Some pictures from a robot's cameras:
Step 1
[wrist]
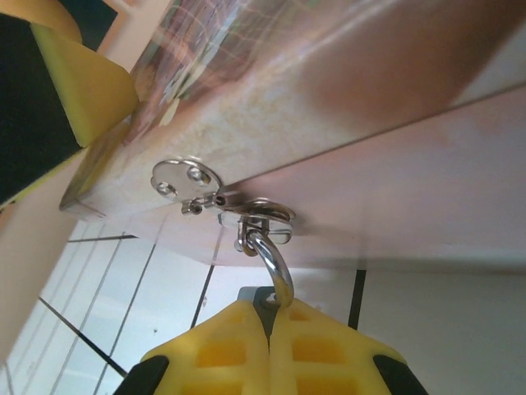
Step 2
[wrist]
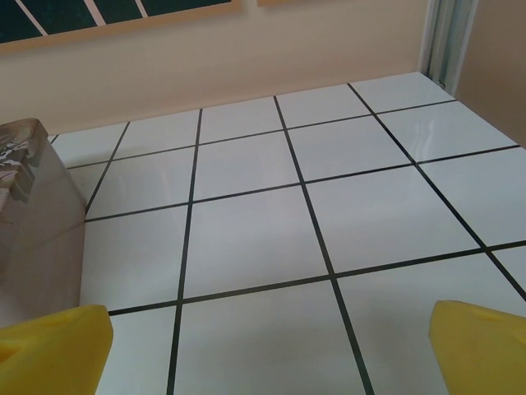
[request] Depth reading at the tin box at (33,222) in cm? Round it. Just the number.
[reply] 20
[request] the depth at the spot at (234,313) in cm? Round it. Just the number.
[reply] 20
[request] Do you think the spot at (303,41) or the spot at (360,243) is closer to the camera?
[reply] spot at (360,243)
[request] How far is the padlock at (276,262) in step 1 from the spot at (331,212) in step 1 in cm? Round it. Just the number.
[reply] 2
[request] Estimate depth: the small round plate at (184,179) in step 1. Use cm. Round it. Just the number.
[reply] 8
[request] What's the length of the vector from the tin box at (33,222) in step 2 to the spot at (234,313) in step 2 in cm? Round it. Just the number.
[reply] 14
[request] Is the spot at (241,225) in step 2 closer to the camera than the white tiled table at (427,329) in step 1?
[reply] no
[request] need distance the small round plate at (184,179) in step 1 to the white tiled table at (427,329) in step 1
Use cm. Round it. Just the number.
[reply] 8
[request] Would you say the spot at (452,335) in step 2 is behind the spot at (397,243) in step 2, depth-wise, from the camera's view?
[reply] no
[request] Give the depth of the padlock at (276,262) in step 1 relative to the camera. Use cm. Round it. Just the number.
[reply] 9
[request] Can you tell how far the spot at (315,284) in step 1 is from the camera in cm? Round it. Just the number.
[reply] 13
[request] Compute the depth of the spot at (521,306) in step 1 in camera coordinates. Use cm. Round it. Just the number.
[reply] 8
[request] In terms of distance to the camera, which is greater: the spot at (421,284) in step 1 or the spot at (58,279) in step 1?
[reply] spot at (58,279) in step 1
